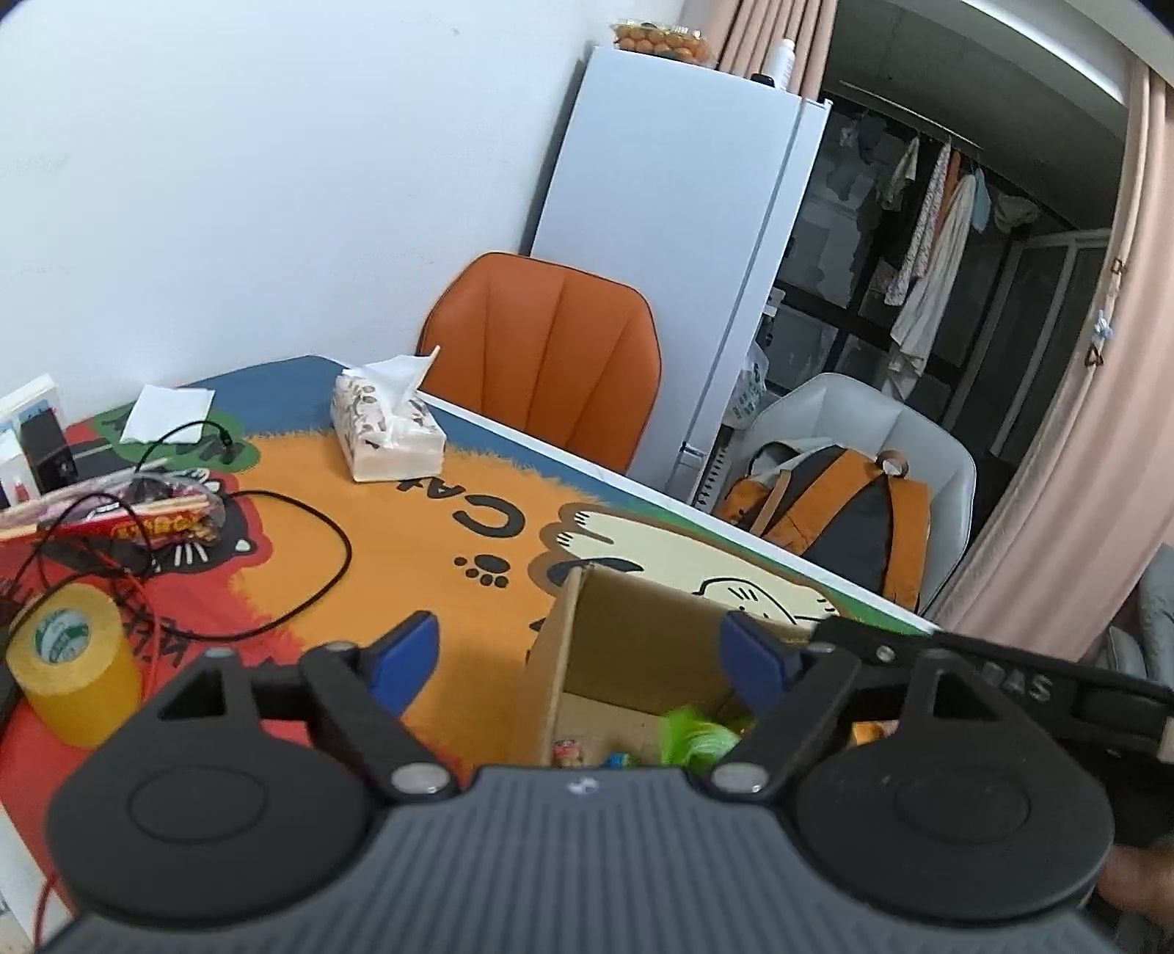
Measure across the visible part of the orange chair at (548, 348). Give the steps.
True size ≈ 46.5 cm
Edges: (436, 301), (657, 394)
Size in the image = √((657 − 436)² + (394 − 301)²) = 240 px
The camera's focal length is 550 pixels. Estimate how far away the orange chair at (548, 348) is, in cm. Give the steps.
Depth = focal length × true size / size in the image = 550 × 46.5 / 240 = 106.6 cm
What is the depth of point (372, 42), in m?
0.518
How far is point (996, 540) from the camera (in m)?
1.372
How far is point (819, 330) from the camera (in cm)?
296.7
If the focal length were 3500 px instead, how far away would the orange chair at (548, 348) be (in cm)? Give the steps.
Depth = focal length × true size / size in the image = 3500 × 46.5 / 240 = 678.1 cm
